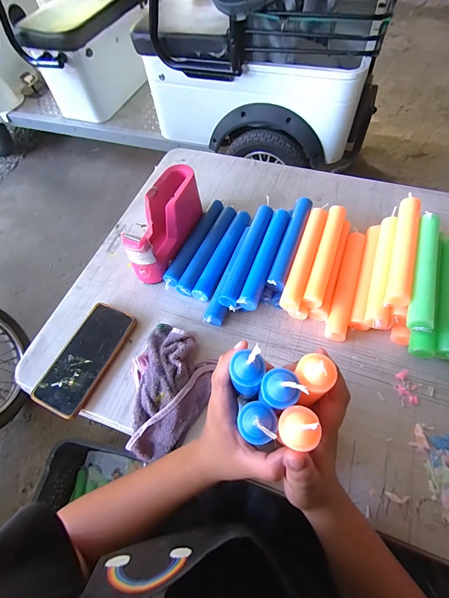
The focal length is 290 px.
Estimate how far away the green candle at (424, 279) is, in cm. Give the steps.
Edge pixels: (427, 212), (420, 331)
Real size ≈ 16.7 cm
Size in pixels = sqrt((427 - 420)^2 + (331 - 212)^2) = 119 px
Distance from the camera = focal length * real size / size in pixels = 290 * 16.7 / 119 = 40.7 cm
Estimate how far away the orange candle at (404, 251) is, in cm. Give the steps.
Edge pixels: (413, 196), (395, 309)
Real size ≈ 16.9 cm
Size in pixels = sqrt((413 - 395)^2 + (309 - 196)^2) = 114 px
Distance from the camera = focal length * real size / size in pixels = 290 * 16.9 / 114 = 43.0 cm
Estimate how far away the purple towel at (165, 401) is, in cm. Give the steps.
Edge pixels: (174, 327), (147, 463)
Real size ≈ 18.6 cm
Size in pixels = sqrt((174 - 147)^2 + (463 - 327)^2) = 139 px
Distance from the camera = focal length * real size / size in pixels = 290 * 18.6 / 139 = 38.8 cm
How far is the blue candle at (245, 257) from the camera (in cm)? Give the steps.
Edge pixels: (265, 205), (224, 307)
Real size ≈ 17.9 cm
Size in pixels = sqrt((265 - 224)^2 + (307 - 205)^2) = 110 px
Distance from the camera = focal length * real size / size in pixels = 290 * 17.9 / 110 = 47.2 cm
